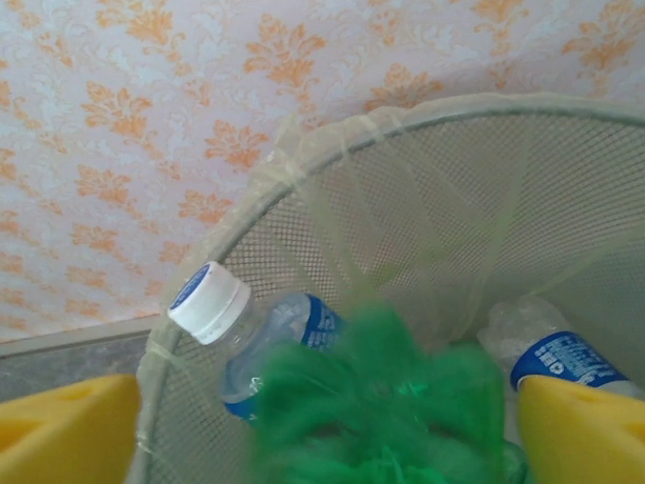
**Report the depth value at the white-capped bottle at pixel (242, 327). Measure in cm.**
17.6

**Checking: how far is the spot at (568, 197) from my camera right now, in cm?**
20.7

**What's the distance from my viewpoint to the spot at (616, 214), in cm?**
19.7

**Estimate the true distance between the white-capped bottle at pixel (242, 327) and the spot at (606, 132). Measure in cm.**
17.6

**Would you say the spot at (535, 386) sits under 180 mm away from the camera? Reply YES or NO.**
YES

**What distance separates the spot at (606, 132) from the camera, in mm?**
172

